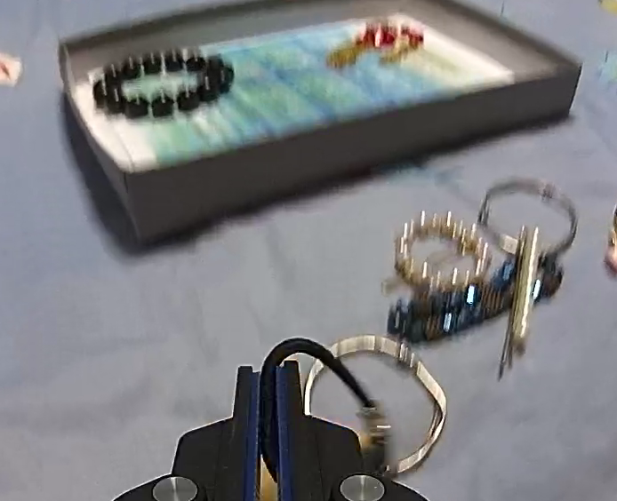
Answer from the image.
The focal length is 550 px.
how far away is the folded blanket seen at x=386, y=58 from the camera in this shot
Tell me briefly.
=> I can't spot any folded blanket.
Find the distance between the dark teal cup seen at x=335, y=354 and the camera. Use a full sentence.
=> I don't see the dark teal cup anywhere in the frame.
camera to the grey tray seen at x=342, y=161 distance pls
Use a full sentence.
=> Seen from the camera, the grey tray seen at x=342, y=161 lies at a depth of 25 centimetres.
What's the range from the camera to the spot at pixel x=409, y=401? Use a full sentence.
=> In this image, the depth of the spot at pixel x=409, y=401 is roughly 17 centimetres.
